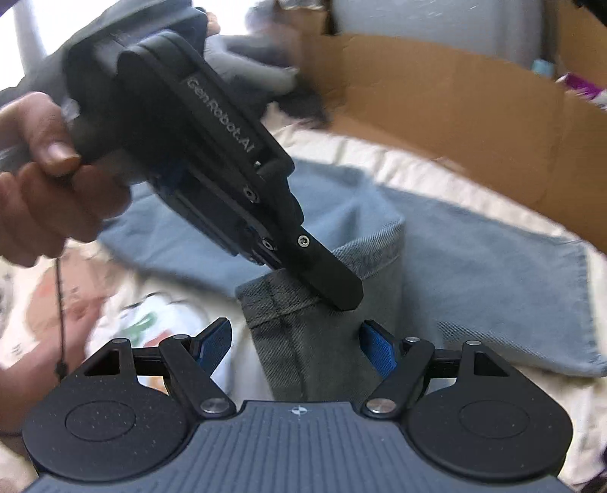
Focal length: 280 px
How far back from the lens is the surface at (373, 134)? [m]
approx. 0.568 m
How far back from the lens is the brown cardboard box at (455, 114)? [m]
approx. 0.404 m
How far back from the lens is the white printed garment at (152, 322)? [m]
approx. 0.258 m
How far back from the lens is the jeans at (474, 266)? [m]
approx. 0.265 m
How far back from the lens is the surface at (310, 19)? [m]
approx. 0.523 m
